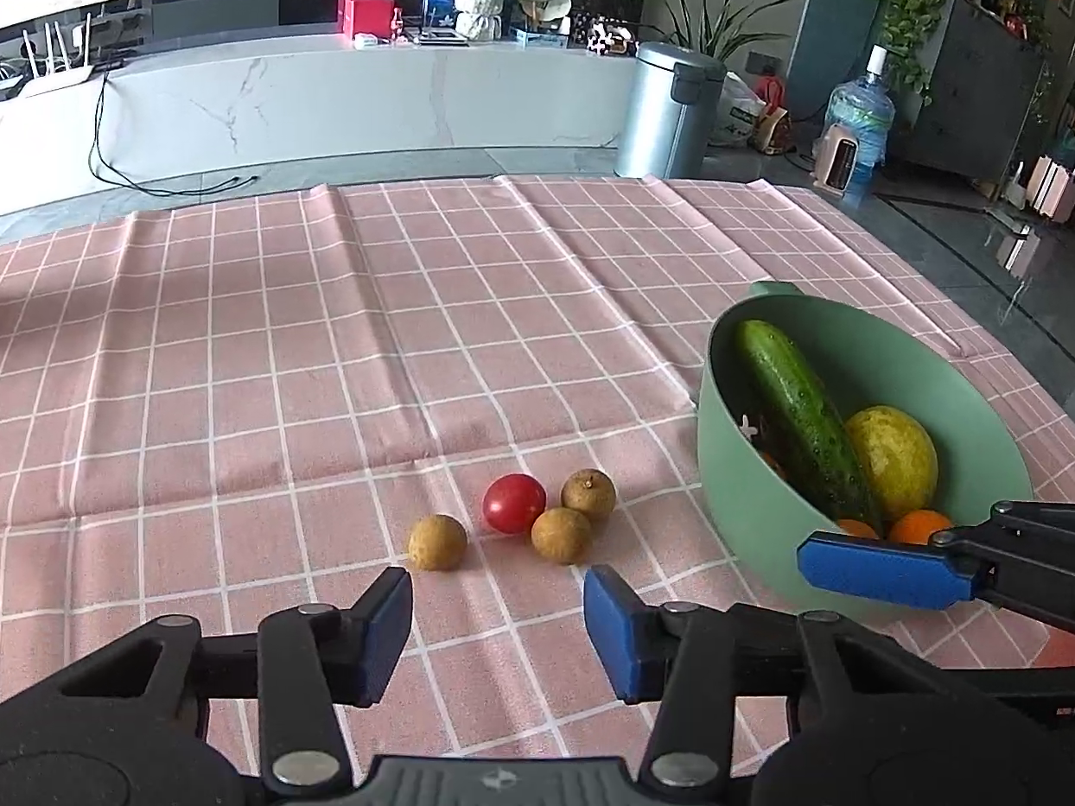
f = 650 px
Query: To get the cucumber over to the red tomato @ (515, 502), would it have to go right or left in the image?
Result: left
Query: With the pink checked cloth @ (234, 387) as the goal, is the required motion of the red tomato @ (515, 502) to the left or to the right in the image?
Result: left
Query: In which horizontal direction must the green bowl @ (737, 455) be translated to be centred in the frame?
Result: left
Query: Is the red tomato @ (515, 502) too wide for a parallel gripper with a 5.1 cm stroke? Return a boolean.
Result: false
